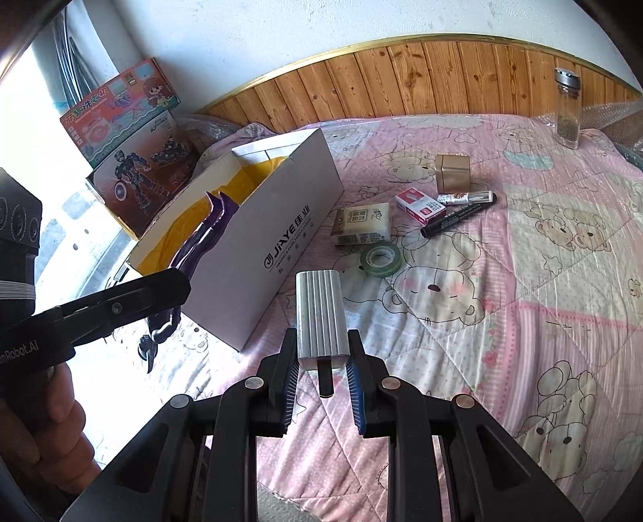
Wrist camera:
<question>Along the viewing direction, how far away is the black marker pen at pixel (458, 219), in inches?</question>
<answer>10.9 in</answer>
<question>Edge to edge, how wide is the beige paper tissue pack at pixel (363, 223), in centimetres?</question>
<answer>7.6 cm</answer>
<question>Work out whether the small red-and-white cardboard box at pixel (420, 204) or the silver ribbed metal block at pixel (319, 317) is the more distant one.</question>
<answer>The small red-and-white cardboard box</answer>
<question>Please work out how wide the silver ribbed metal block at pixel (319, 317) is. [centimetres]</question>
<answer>2.1 cm</answer>
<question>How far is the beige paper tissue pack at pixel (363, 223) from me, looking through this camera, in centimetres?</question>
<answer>30.4 cm</answer>
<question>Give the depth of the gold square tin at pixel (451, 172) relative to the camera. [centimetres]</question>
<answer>28.8 cm</answer>
